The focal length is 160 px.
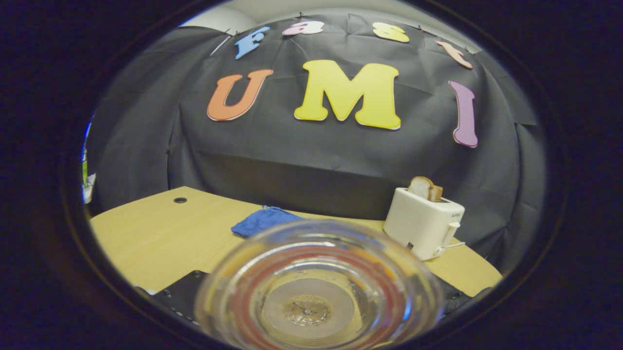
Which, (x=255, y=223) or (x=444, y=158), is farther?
(x=444, y=158)

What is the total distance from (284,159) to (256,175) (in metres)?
0.13

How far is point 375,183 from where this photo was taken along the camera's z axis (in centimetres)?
52.2

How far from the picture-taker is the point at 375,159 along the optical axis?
503 mm

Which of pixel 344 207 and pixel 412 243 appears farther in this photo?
pixel 344 207

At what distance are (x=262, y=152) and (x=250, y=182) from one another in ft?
0.45

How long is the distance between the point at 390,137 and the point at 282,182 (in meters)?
0.42

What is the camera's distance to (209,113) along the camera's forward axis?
521mm

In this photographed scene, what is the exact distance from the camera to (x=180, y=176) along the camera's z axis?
61.6 cm

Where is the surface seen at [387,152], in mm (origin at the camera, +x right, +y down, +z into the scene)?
(262, -143, 487)

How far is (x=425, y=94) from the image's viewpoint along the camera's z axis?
1.251 ft

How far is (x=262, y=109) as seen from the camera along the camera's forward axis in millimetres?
511

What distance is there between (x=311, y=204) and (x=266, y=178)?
0.641 feet

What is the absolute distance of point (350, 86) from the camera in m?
0.45

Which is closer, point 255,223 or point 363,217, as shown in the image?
point 255,223

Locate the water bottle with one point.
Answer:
(311, 291)

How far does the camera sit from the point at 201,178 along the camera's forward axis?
58.7cm

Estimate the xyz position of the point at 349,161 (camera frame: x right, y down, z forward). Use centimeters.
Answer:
(13.3, -10.9, 52.1)
